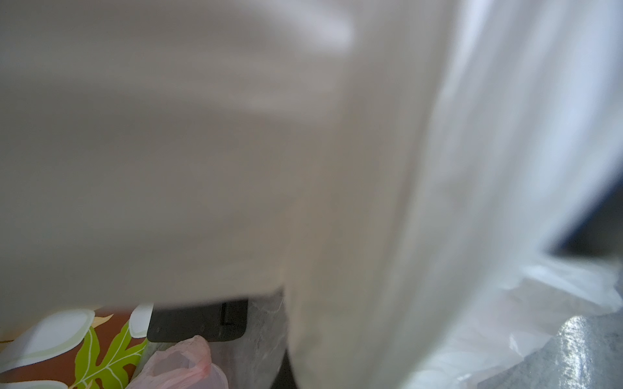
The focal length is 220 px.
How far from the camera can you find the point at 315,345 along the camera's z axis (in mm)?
196

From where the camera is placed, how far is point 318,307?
28.2 centimetres

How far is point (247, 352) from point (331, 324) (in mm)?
207

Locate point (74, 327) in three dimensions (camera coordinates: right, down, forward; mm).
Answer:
(-434, 233, 400)

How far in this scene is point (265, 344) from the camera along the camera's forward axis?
1.196 feet

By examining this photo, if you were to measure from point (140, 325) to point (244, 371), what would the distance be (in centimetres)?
30.3

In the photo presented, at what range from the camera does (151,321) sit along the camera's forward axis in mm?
407

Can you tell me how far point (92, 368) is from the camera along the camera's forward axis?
1.405ft

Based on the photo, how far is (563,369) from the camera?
22.3 centimetres

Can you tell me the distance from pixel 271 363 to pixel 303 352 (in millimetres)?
220

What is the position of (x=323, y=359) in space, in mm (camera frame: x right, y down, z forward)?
(4, 46, 64)

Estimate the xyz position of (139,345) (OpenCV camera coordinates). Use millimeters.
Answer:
(-387, 326, 494)

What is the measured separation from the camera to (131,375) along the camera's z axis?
1.595 ft

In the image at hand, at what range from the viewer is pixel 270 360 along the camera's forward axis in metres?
0.35

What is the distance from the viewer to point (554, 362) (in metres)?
0.23
